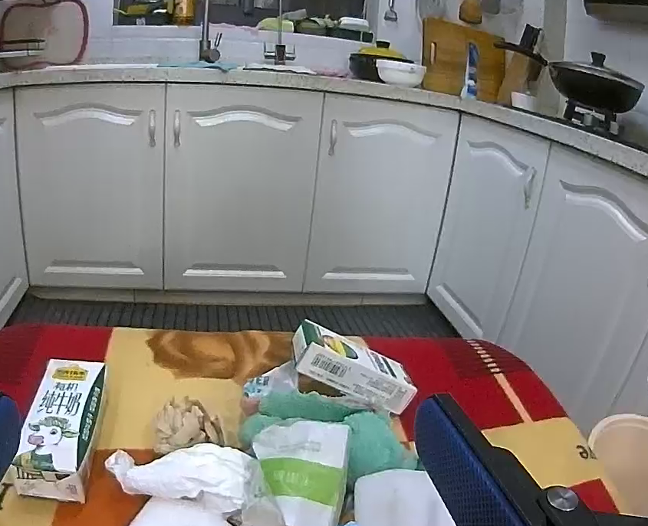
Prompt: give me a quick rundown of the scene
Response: It's a kitchen with a curved run of white cabinets under a speckled counter holding cookware and cutting boards. In front is a table with a red, yellow and orange cloth, cluttered with cartons, crumpled white paper, a green-and-white packet and a teal cloth-like item. Dark blue textured gripper fingers show at the lower edges.

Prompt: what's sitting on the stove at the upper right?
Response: a dark lidded pan

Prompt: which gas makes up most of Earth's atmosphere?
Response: nitrogen

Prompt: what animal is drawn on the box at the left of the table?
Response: a cartoon cow

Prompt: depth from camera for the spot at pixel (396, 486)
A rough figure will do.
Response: 0.2 meters

